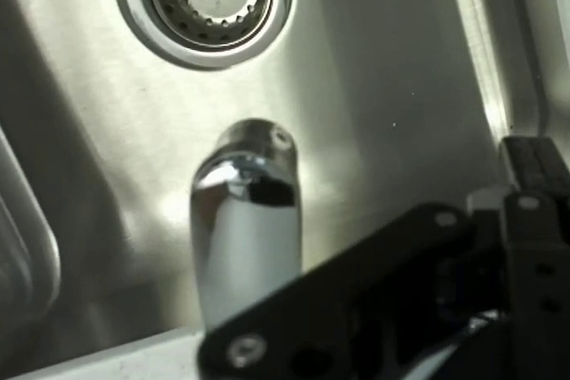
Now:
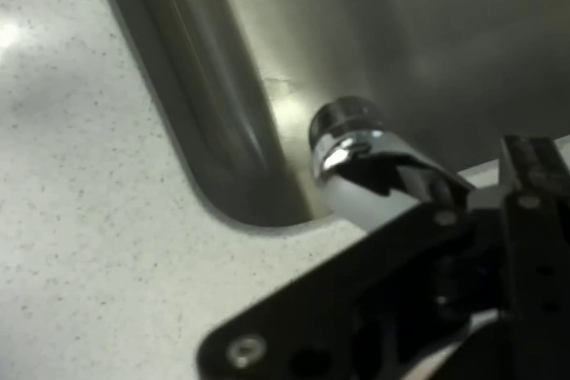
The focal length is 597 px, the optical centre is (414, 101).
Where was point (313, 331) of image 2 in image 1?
on the gripper
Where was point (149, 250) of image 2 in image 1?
out of view
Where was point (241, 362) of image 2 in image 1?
on the gripper
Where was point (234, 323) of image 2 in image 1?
on the gripper
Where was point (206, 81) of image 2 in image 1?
out of view
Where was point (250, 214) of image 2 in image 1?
out of view
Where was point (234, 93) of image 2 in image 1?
[8, 222]
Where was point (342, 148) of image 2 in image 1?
moved
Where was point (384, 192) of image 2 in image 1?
moved
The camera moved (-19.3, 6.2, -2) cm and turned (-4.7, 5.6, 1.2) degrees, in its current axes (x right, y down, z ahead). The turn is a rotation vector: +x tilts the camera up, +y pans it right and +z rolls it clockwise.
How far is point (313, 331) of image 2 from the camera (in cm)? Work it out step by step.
In image 1: it moves with the camera, so can't triangulate
Estimated depth: about 9.0 cm
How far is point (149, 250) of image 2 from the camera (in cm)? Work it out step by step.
In image 1: out of view, so can't triangulate
Estimated depth: about 29.8 cm
